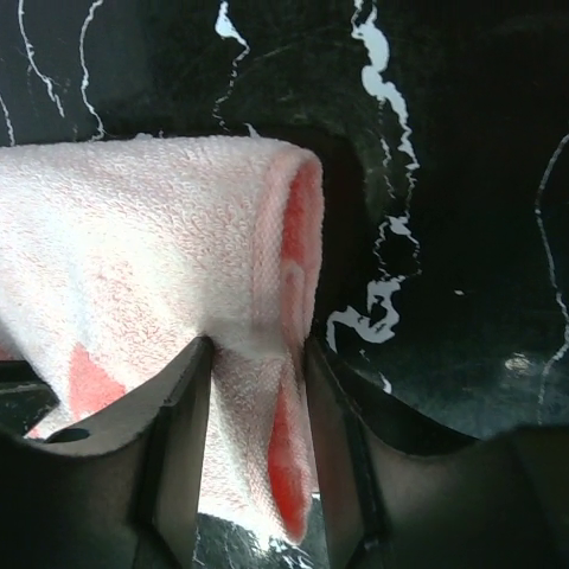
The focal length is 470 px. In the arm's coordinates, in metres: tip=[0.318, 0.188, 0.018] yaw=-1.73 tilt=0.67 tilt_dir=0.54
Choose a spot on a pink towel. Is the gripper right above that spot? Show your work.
Pink towel: pixel (75, 260)
Spot straight below the gripper: (257, 350)
Gap right in the image ≈ -0.059 m
Gap up in the image ≈ 0.026 m
Image right, in the arm's axes = (cos(yaw), sin(yaw)) = (cos(-1.73), sin(-1.73)) = (-0.159, -0.987)
Image up, in the arm's axes = (-sin(yaw), cos(yaw)) = (0.987, -0.159)
Move = gap right · image right + gap up · image up = -0.059 · (-0.159, -0.987) + 0.026 · (0.987, -0.159) = (0.035, 0.054) m
Goal = tip + move = (0.318, 0.188) + (0.035, 0.054) = (0.353, 0.242) m
Length of the move = √(0.035² + 0.054²) = 0.064 m
Lined up (within 0.02 m)? 0.064 ≥ 0.02, so no
